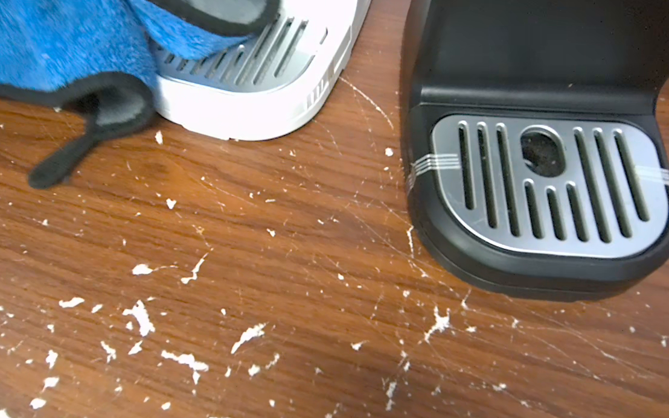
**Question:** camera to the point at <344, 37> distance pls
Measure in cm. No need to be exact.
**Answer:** That's 25 centimeters.

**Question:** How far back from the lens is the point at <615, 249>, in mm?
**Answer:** Roughly 176 millimeters.

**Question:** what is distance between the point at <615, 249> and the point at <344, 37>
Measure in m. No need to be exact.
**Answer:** Around 0.17 meters, point to point.

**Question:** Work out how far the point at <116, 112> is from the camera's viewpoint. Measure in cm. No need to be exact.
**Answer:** It's 22 centimeters away.

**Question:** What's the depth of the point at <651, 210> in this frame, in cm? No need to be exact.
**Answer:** It's about 18 centimeters away.

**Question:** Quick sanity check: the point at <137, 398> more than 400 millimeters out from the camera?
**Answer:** No

